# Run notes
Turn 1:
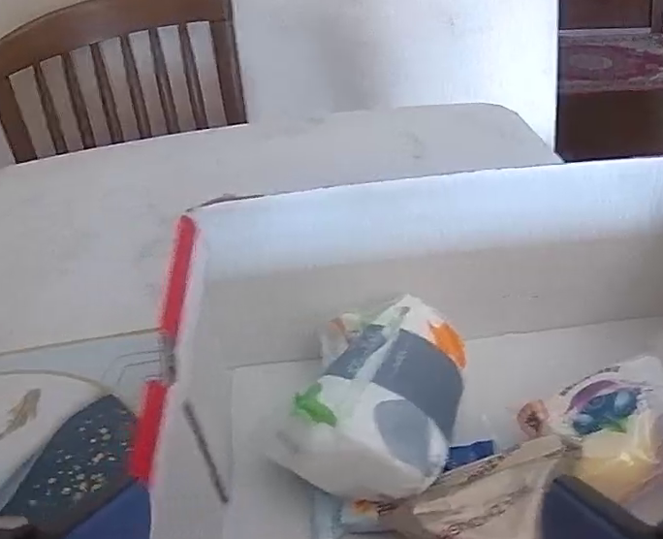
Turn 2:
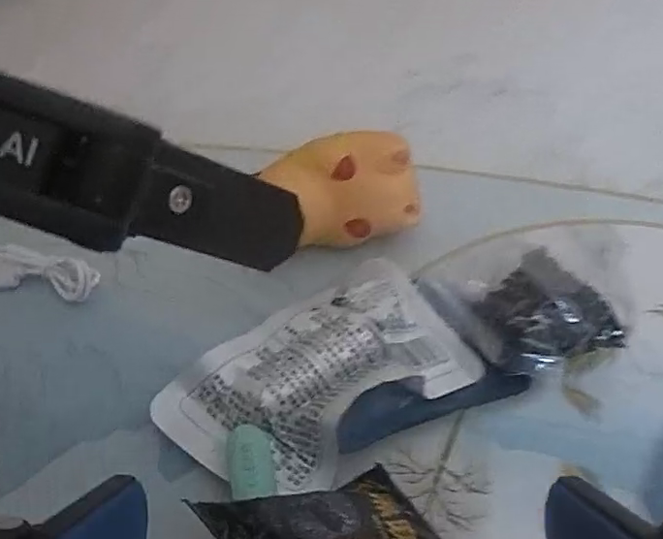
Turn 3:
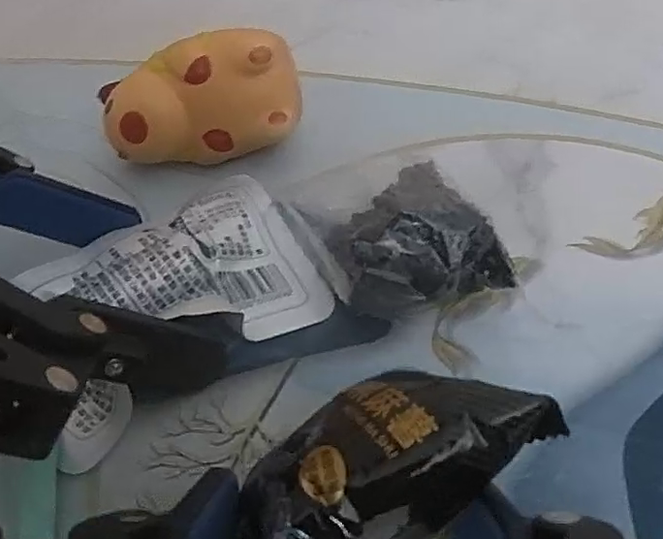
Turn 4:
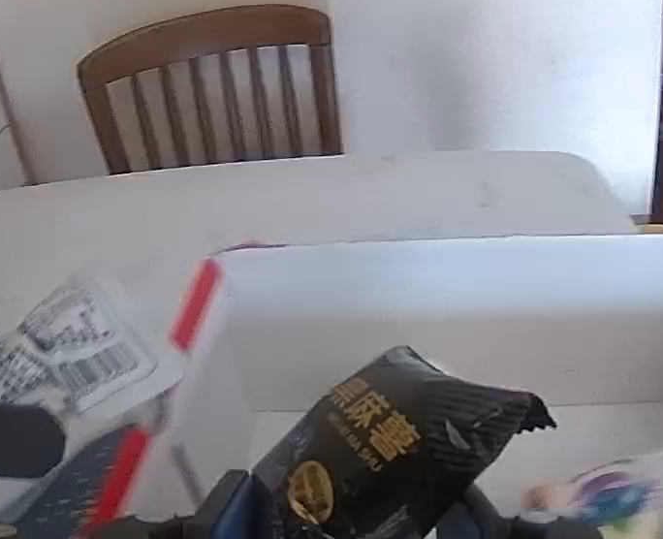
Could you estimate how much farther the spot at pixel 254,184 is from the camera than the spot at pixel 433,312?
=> 30.5 centimeters.
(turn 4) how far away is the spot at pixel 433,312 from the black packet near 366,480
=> 24.5 centimeters.
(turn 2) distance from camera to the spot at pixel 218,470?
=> 23.7 centimeters.
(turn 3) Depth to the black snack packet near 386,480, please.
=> 11.9 centimeters.
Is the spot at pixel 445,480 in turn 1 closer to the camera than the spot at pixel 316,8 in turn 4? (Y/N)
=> Y.
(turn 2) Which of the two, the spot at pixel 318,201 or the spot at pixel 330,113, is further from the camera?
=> The spot at pixel 330,113.
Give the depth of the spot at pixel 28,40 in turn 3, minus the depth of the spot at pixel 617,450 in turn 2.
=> 17.1 centimeters.
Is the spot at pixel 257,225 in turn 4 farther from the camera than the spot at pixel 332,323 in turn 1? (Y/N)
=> Y.
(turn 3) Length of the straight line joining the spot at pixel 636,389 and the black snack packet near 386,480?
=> 9.7 centimeters.
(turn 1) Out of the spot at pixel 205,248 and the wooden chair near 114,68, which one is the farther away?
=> The wooden chair near 114,68.
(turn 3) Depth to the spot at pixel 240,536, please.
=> 12.3 centimeters.
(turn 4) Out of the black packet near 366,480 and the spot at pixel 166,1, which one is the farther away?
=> The spot at pixel 166,1.
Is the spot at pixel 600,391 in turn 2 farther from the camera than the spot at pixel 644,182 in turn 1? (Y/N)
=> N.
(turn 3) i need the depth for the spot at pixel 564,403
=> 18.3 centimeters.
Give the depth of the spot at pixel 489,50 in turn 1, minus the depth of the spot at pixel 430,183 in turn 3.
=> 110.1 centimeters.
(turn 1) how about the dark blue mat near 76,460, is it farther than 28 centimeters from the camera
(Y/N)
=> Y.
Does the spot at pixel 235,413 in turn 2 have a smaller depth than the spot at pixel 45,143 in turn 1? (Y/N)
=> Y.
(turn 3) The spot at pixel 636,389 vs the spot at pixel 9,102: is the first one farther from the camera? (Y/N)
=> N.
